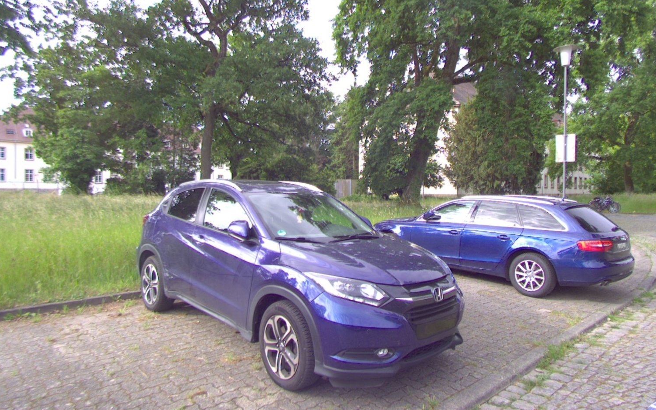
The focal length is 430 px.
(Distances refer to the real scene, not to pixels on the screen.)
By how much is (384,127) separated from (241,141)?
11.1 meters

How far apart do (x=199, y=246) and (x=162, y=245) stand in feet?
2.77

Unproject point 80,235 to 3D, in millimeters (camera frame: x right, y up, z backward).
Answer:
(-3908, -469, -6737)

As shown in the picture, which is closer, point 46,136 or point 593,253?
point 593,253

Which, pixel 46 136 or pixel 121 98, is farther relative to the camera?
pixel 46 136

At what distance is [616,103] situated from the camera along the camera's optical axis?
45.6m

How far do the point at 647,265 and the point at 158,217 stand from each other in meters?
9.20

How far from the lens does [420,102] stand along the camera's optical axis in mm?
21500

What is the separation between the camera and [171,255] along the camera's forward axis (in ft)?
15.9

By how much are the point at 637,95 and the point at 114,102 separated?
48370mm

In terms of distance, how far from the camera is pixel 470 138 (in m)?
42.7

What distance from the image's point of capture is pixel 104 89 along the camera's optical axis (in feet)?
68.9

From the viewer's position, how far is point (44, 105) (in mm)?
41196

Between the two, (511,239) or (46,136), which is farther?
(46,136)

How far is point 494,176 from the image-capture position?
40.3 meters

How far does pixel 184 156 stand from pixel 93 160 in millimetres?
8084

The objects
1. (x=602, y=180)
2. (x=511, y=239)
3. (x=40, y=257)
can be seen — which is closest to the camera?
(x=40, y=257)

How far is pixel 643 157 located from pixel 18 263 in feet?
182

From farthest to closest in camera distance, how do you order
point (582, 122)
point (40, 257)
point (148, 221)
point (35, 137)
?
point (582, 122)
point (35, 137)
point (40, 257)
point (148, 221)

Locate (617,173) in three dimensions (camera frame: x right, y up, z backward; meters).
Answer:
(37.85, 3.99, -57.51)

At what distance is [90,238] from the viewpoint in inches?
269

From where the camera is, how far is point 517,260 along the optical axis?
6716 millimetres

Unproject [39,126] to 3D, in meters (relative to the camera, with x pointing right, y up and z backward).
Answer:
(-29.13, 7.67, -42.74)
